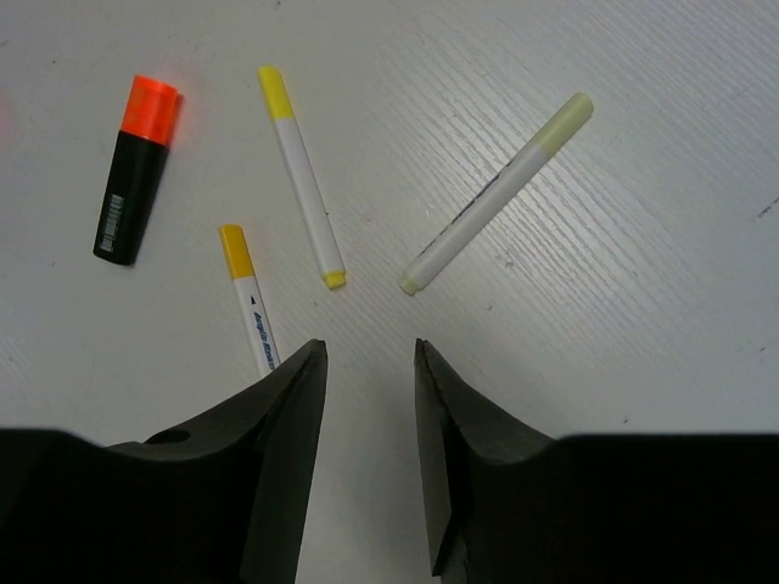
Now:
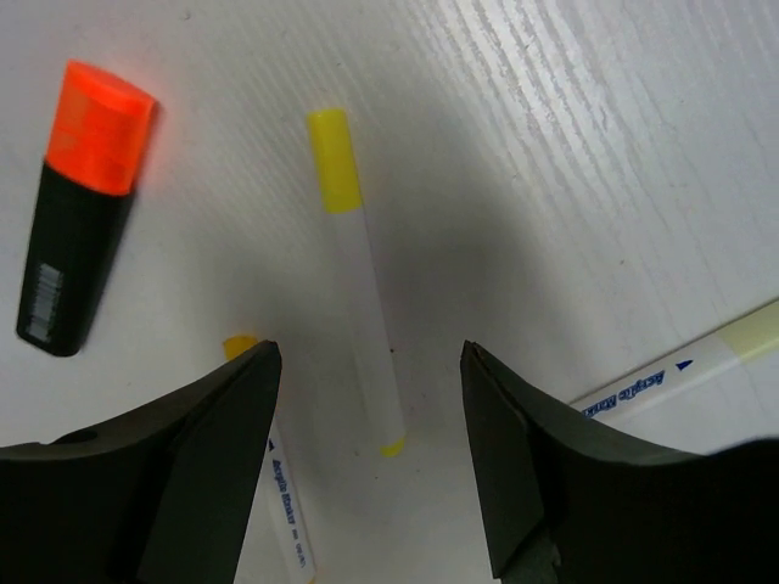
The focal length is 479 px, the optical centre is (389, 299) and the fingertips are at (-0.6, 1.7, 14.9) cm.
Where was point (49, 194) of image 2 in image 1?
[122, 146]
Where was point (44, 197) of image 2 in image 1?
[119, 148]
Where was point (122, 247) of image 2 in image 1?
[161, 184]
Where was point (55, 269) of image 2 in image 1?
[119, 196]
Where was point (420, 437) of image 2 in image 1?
[358, 279]
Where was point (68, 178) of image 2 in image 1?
[133, 134]
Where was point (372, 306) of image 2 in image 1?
[310, 183]
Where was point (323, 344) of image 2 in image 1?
[283, 219]
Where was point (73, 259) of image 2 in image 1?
[132, 187]
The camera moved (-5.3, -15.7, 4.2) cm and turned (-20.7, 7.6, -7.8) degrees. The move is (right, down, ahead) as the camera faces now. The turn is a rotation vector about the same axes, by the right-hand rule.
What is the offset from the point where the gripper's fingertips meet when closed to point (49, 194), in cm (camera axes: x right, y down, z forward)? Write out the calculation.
Match in image 1: (122, 146)
Lens distortion: small
Corrected for the turn = (122, 146) rotated by (20.7, -7.6, 7.8) degrees = (-5, -170)
Shift in y = -170 - 194 = -364 px
Pixels from centre = -170 - 299 = -469 px
Depth = (focal length × move down - pixels from centre × move ahead) / shift = (479 × (-15.7) - (-469) × 4.2) / (-364) = (-7520.3 - (-1969.8)) / (-364) = -5550.5 / (-364) = 15.2 cm
Right of the camera ≈ -11.0 cm
Down from the camera ≈ -3.4 cm
From the fingertips = (right, down, depth) - fingertips = (-11.0, -3.4, 15.2) - (-0.6, 1.7, 14.9) = (-10.4, -5.1, 0.3) cm
Between the fingers? no
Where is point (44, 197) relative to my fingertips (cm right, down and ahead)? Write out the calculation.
Match in image 1: (119, 148)
Lens distortion: small
Corrected for the turn = (119, 148) rotated by (20.7, -7.6, 7.8) degrees = (-9, -168)
Shift in y = -168 - 197 = -365 px
Pixels from centre = -168 - 299 = -467 px
Depth = (focal length × move down - pixels from centre × move ahead) / shift = (479 × (-15.7) - (-467) × 4.2) / (-365) = (-7520.3 - (-1961.4)) / (-365) = -5558.9 / (-365) = 15.2 cm
Right of the camera ≈ -11.1 cm
Down from the camera ≈ -3.3 cm
From the fingertips = (right, down, depth) - fingertips = (-11.1, -3.3, 15.2) - (-0.6, 1.7, 14.9) = (-10.5, -5.0, 0.3) cm
Between the fingers? no
